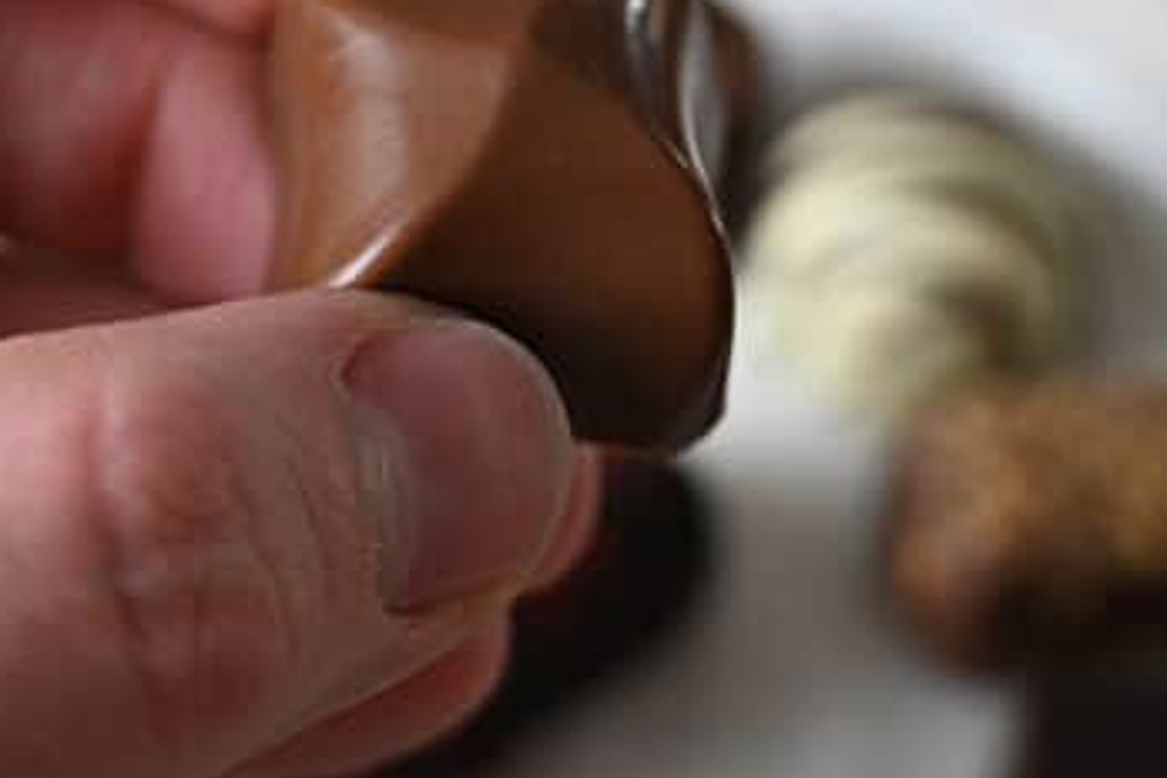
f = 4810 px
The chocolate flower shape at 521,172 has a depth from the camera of 24.0 cm.
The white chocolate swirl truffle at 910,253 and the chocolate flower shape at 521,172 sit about 8.0 cm from each other.
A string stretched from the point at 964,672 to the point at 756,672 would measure 1.3 cm.
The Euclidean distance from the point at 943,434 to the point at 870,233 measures 1.5 cm.
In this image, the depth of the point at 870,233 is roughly 31.7 cm.
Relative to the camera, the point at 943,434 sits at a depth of 31.0 cm.
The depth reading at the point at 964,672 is 30.7 cm.
